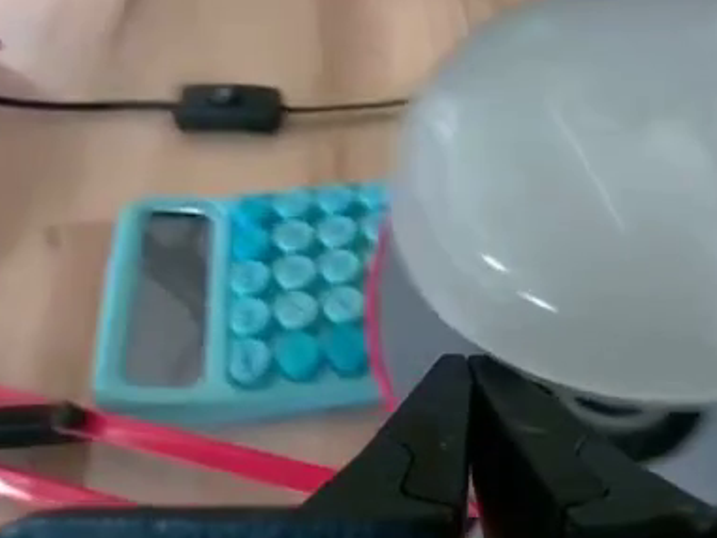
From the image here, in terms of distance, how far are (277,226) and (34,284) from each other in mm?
124

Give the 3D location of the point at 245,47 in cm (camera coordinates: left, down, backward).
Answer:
(7.3, -14.5, -40.8)

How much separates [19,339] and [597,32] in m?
0.276

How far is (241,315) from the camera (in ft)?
0.852

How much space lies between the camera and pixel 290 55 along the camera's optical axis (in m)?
0.400

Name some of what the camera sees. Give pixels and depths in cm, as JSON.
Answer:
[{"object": "round white dome", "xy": [682, 194], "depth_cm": 11.0}]

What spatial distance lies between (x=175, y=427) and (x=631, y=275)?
196mm

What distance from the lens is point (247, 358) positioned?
0.248 m

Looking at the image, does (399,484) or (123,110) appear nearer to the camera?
(399,484)

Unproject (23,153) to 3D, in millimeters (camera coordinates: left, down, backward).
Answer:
(190, -66, -366)

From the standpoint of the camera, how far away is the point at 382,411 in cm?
25.4

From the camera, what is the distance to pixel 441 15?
41.5 centimetres

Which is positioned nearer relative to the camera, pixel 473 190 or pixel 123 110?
pixel 473 190

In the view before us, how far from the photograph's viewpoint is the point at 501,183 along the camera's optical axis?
4.67 inches

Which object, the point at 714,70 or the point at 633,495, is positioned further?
the point at 714,70

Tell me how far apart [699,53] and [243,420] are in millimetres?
210

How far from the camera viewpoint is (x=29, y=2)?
45.9 centimetres

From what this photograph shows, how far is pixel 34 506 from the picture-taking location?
9.67 inches
